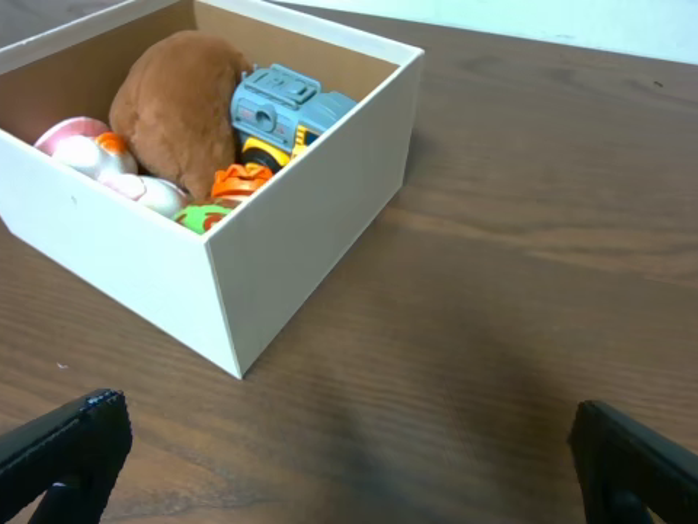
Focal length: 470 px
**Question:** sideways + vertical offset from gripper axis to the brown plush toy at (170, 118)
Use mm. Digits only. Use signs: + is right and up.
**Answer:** (-104, 32)

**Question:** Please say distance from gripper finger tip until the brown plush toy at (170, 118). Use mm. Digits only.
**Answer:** 237

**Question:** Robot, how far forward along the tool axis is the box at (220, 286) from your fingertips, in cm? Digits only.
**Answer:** 9.1

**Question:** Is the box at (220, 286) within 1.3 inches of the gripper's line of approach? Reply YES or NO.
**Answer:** NO

